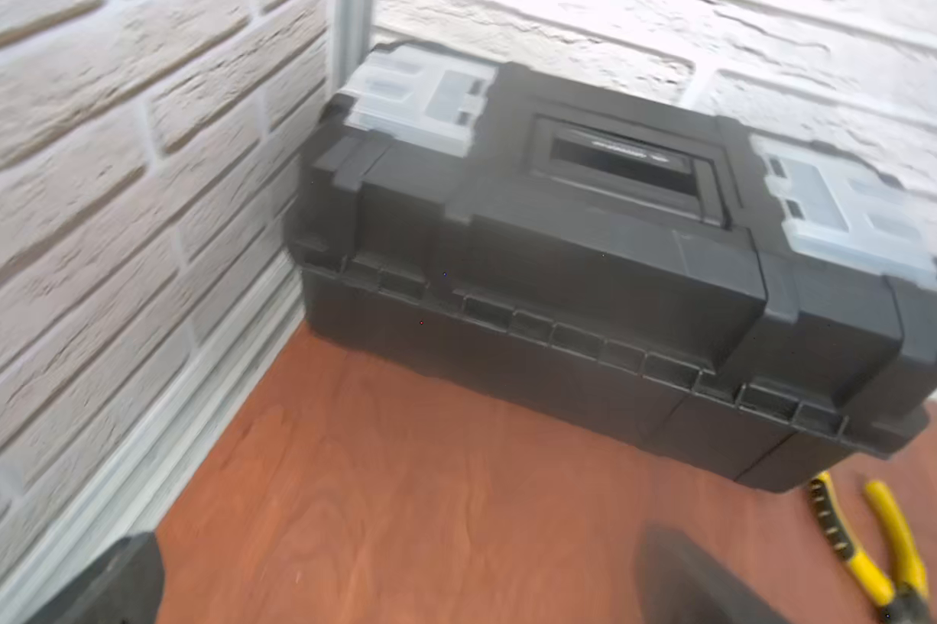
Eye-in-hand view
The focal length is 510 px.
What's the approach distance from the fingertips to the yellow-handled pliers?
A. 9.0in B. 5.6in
B
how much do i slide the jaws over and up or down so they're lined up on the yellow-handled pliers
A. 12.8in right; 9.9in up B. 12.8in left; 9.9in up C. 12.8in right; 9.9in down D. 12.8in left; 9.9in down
C
